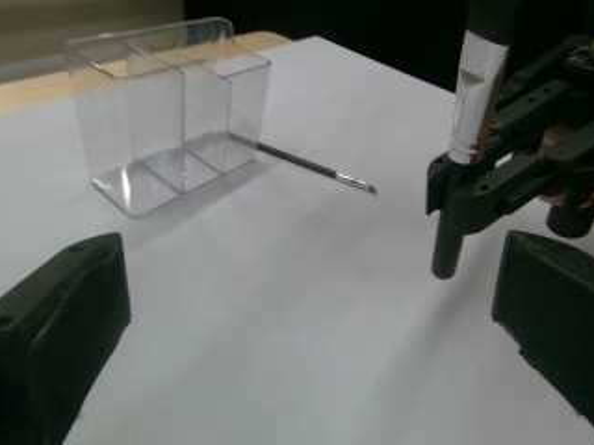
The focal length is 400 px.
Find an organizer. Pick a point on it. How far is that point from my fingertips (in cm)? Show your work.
Where the fingertips would meet: at (306, 246), depth ≈ 11.2 cm
Organizer: at (169, 84), depth ≈ 23.2 cm
Forward = object depth - fingertip depth = 23.2 - 11.2 = 12.0 cm
Right of the fingertips ≈ -6.7 cm
Down from the fingertips ≈ -8.7 cm
Straight-line distance = sqrt(forward^2 + right^2 + down^2) = sqrt(12.0^2 + (-6.7)^2 + (-8.7)^2) = 16.3 cm
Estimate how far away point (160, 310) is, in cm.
22.4
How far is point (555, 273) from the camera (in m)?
0.075
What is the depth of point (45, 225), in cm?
25.8
